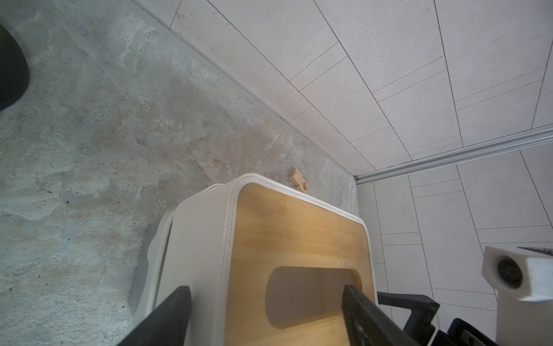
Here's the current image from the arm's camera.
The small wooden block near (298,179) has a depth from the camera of 47.6 centimetres.
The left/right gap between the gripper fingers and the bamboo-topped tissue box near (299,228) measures 2.1 centimetres right.
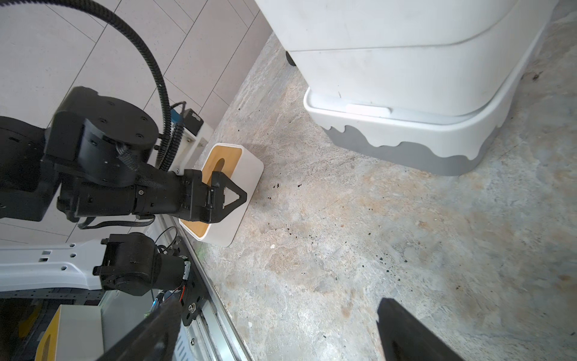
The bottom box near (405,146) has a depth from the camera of 20.1 centimetres.
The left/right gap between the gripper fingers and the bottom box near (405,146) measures 12.5 centimetres right.
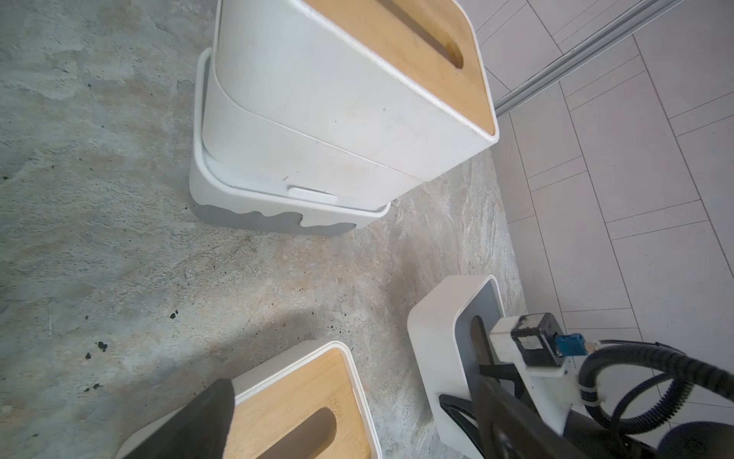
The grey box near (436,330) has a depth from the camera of 28.0 centimetres.
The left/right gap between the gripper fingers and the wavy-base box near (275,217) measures 7.5 centimetres left.
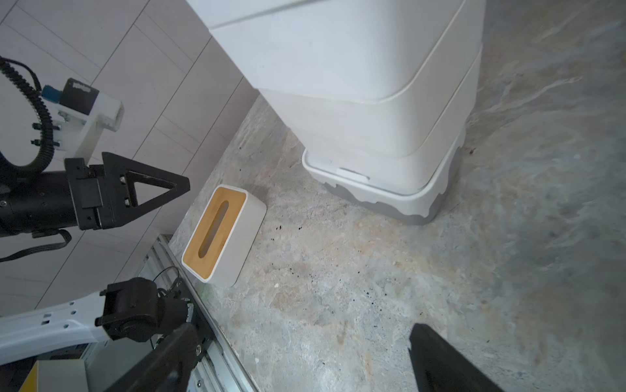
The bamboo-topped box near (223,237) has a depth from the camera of 42.6 centimetres.
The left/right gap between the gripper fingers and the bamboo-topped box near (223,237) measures 15.7 centimetres left.
